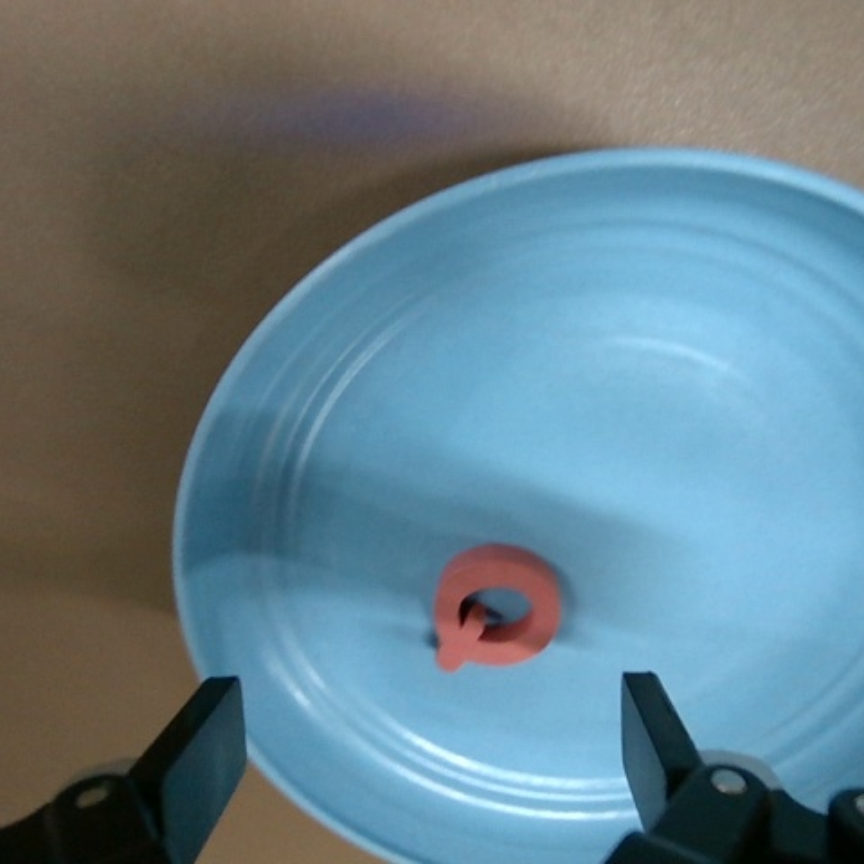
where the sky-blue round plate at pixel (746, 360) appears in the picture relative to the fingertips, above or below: above
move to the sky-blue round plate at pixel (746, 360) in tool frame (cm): 7 right; 8 up; 0 forward
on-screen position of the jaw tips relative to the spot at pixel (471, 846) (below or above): above
